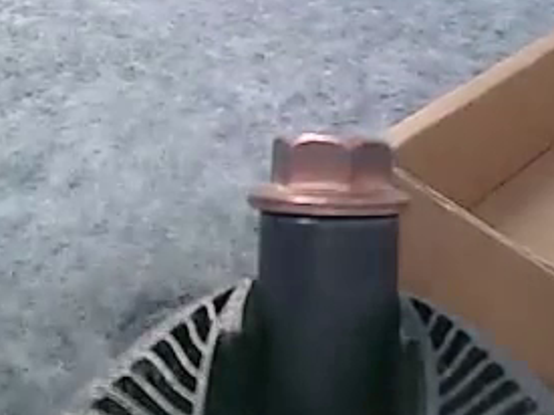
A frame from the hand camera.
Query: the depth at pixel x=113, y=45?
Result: The z-distance from the camera to pixel x=113, y=45 is 293 mm.
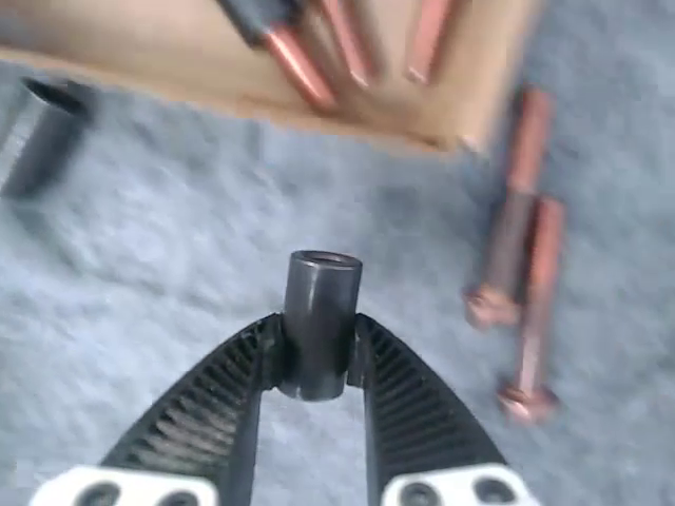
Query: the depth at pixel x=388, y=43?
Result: The z-distance from the camera to pixel x=388, y=43 is 152 mm.
